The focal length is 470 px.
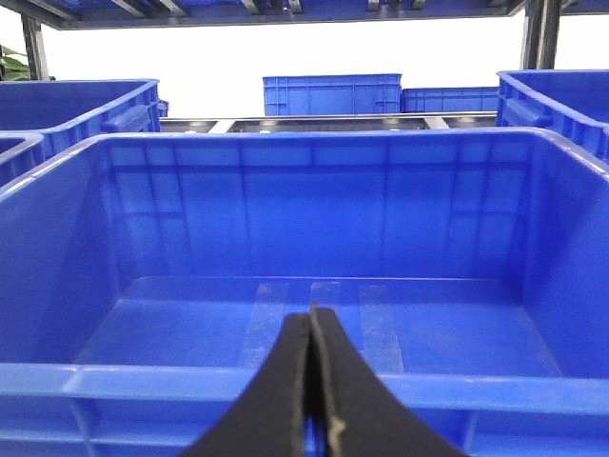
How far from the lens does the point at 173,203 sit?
0.47m

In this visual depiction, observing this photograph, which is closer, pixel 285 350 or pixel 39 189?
pixel 285 350

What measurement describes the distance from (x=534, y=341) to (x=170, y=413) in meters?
0.34

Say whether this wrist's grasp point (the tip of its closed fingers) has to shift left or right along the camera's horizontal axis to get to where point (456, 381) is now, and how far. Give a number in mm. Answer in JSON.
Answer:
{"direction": "right", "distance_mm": 51}

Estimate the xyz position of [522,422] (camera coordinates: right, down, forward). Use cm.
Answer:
(7.9, 7.3, 16.9)

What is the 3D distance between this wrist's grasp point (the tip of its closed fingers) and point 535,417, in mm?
102

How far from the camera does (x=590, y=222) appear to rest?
1.106 feet

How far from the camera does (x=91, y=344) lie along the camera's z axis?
419 millimetres

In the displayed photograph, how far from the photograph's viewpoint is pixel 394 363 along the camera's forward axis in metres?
0.39

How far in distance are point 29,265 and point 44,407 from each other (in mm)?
191

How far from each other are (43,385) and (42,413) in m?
0.03

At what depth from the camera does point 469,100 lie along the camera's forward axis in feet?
5.81

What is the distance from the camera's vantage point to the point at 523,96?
608 millimetres

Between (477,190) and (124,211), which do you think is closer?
(477,190)

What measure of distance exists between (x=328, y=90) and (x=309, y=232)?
42.52 inches

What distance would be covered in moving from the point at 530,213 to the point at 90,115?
482 millimetres

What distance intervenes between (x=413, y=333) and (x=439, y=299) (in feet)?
0.20

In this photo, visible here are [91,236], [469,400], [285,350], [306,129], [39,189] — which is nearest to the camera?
[285,350]

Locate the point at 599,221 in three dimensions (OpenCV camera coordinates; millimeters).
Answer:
(205, 3, 326)

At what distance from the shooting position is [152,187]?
47.0 centimetres

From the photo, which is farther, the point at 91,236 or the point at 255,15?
the point at 255,15

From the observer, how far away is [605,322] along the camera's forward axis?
31.7 centimetres

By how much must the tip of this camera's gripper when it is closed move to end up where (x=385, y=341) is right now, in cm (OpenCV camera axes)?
(7.2, 7.7, 30.0)

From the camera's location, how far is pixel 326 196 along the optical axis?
46.0 centimetres

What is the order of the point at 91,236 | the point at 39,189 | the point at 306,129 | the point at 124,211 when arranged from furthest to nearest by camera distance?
the point at 306,129
the point at 124,211
the point at 91,236
the point at 39,189

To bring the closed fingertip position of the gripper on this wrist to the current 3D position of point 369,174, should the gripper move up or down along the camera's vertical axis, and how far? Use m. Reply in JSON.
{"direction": "up", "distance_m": 0.073}

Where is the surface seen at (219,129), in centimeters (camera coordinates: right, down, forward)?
(-18.5, -19.9, 105.4)
